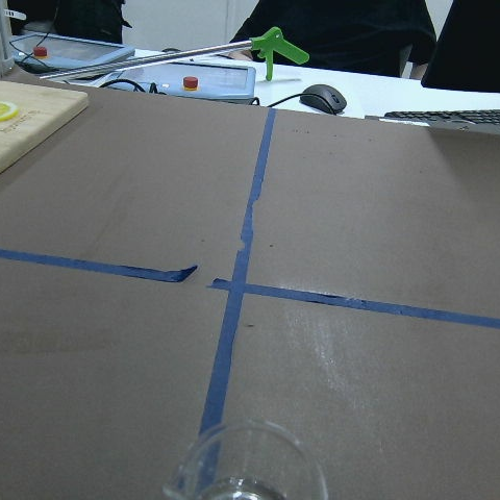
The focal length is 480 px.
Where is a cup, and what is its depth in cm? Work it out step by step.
Location: (245, 460)
Endpoints: (183, 459), (314, 459)
Span in pixels = 314 - 183 = 131 px
Physical span ~ 6.3 cm
Distance = focal length * physical span / span in pixels = 480 * 6.3 / 131 = 23.1 cm
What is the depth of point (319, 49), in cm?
142.0
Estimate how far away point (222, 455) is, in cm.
23.2
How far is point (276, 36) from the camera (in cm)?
107.9
